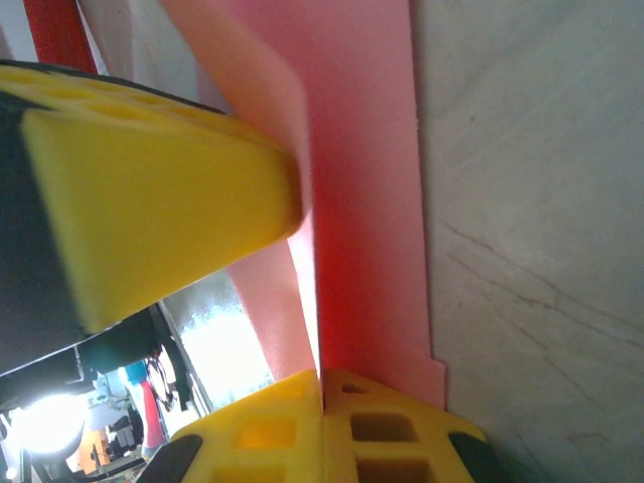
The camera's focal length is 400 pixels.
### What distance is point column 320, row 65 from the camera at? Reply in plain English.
7.3 cm.

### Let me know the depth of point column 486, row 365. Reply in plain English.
Approximately 5.9 cm.

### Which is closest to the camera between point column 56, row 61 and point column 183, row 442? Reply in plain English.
That's point column 183, row 442.

